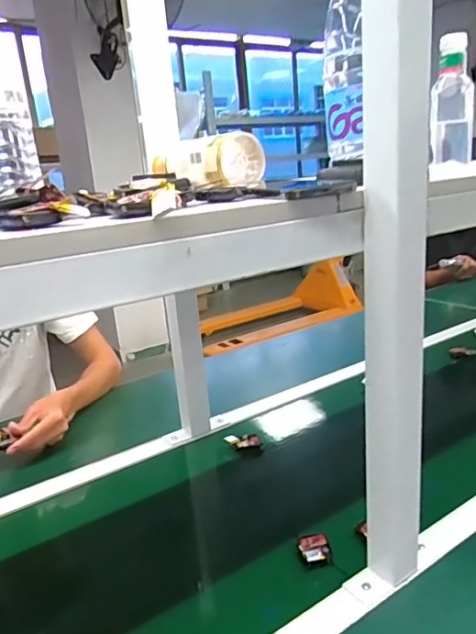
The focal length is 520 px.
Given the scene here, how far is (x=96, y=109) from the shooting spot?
2.441 metres

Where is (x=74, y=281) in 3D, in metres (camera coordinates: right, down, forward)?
(-0.108, -0.024, 0.349)

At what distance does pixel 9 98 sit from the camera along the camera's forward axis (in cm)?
55.7

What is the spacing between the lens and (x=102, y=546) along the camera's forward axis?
4.036 ft

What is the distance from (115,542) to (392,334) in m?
1.011

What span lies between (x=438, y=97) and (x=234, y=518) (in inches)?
30.39

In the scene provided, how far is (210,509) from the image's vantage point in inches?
35.96

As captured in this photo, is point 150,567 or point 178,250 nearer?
point 178,250

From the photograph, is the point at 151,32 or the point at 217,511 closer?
the point at 151,32

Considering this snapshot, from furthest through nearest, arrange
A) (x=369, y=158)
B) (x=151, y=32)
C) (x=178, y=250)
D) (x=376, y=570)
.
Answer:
(x=151, y=32) → (x=376, y=570) → (x=369, y=158) → (x=178, y=250)

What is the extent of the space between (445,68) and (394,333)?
22.21 inches

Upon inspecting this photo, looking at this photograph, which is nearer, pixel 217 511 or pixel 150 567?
pixel 217 511

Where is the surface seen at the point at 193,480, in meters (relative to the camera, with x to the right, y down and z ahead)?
(-0.078, 0.289, 0.921)

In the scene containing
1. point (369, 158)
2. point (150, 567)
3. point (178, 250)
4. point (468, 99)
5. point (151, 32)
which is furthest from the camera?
point (150, 567)

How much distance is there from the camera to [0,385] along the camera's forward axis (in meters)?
1.064

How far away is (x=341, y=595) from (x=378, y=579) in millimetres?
43

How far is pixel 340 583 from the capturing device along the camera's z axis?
0.564m

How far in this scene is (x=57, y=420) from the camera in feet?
2.858

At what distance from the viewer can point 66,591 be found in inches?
42.37

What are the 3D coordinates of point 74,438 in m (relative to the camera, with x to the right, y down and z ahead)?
(-0.318, 0.236, 1.018)

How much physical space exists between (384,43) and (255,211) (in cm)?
16.8

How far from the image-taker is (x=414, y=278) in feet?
1.544

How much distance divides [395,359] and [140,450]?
531mm
